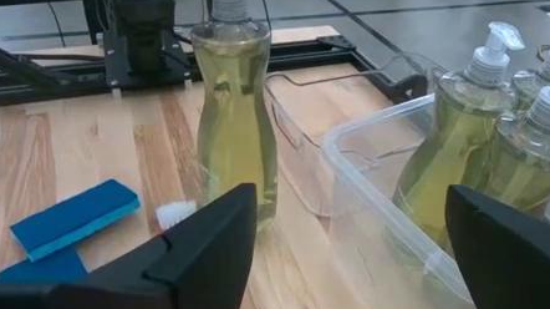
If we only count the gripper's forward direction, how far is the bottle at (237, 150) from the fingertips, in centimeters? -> That'd be 22.2 cm.
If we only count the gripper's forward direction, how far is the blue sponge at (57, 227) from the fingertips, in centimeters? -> That'd be 23.6 cm.
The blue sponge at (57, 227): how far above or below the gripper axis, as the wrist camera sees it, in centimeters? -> That's 16.7 cm down, gripper frame.
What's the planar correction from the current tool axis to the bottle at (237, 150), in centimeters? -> It's 7.5 cm left and 8.0 cm down.
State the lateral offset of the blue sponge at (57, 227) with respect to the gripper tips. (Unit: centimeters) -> I'd say 25.8 cm left.
